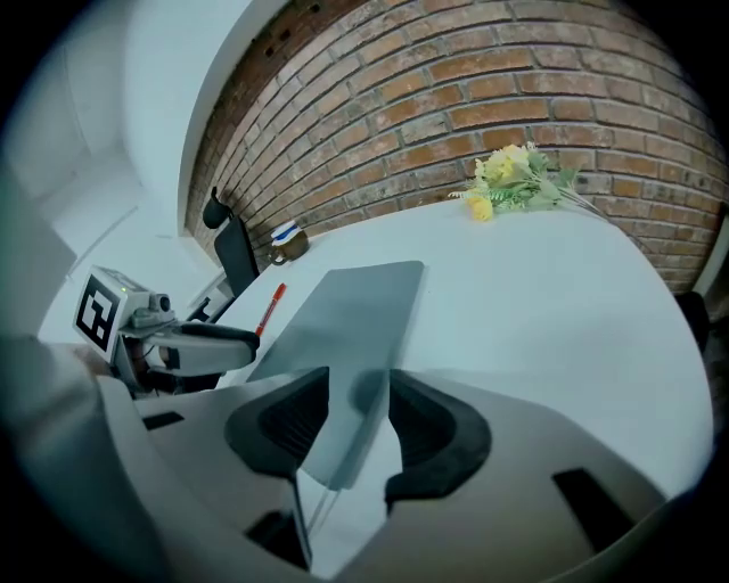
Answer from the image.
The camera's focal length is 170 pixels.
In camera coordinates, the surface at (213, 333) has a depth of 0.165m.
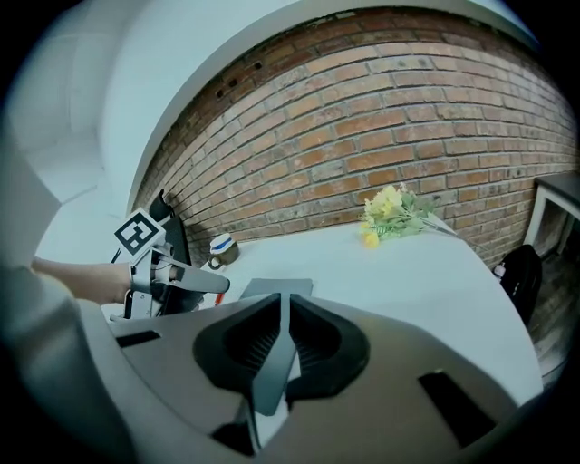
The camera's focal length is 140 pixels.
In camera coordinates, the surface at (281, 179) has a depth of 0.509m.
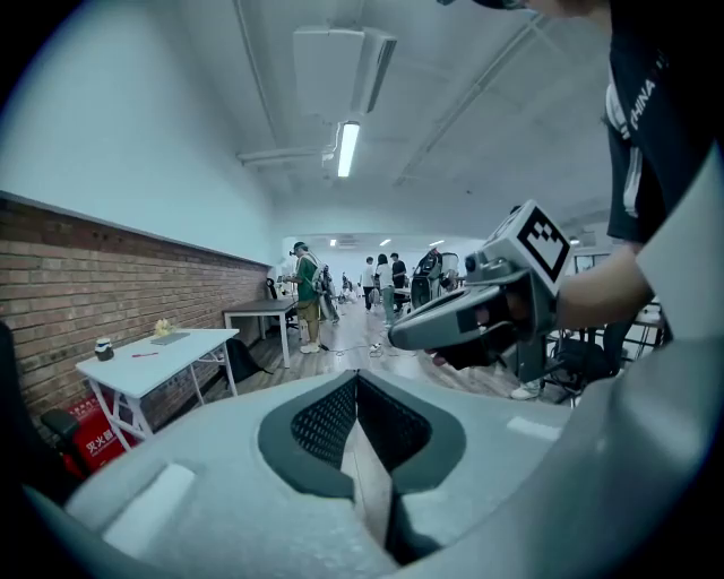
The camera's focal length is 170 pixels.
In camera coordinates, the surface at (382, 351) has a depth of 2.430m.
